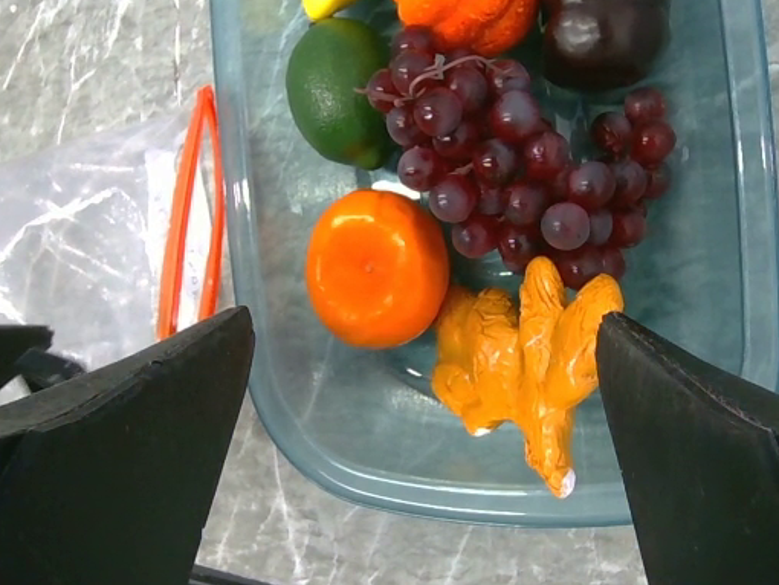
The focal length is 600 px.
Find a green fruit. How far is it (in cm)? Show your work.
Pixel: (339, 52)
Edges: (333, 18), (342, 163)
Span in pixels = sqrt((342 - 333)^2 + (163 - 18)^2) = 145 px
Actual span: about 7.7 cm
Distance = focal length * actual span / span in pixels = 600 * 7.7 / 145 = 31.9 cm
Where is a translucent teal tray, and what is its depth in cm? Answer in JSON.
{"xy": [342, 411], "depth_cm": 38.2}
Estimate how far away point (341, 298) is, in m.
0.312
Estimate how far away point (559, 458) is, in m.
0.248
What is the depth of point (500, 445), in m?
0.341
